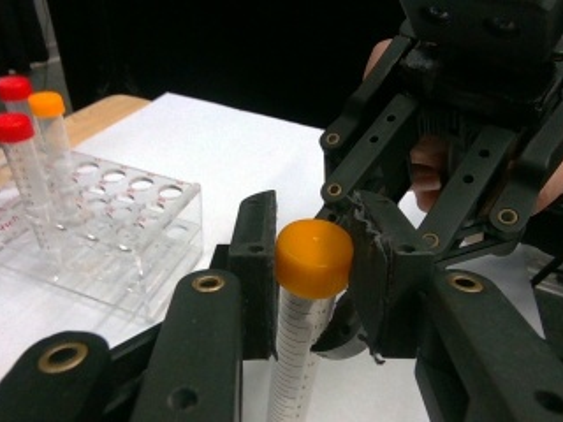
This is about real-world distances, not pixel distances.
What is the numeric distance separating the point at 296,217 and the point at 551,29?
285mm

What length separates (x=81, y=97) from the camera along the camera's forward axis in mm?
1393

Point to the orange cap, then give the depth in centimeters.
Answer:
[314,257], 8.7 centimeters

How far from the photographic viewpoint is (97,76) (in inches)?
54.20

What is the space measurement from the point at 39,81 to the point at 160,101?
6.651 ft

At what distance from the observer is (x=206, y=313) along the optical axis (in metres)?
0.062

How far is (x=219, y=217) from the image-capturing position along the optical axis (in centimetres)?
36.7

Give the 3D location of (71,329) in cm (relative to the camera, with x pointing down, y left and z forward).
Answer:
(8.1, 14.3, 25.8)

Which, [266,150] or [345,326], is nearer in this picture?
[345,326]

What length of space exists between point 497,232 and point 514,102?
0.043 m

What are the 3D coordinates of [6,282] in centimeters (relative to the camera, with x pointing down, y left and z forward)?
(5.3, 20.6, 28.2)

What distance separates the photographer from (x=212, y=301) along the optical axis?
0.065 m

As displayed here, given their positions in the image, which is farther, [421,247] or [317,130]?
[317,130]

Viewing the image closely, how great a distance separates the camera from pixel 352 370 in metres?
0.255

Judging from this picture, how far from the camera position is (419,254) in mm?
70

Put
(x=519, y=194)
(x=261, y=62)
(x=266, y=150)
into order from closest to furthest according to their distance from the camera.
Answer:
(x=519, y=194)
(x=266, y=150)
(x=261, y=62)

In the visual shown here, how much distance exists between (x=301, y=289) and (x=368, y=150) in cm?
6.8

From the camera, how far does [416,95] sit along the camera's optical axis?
144 mm
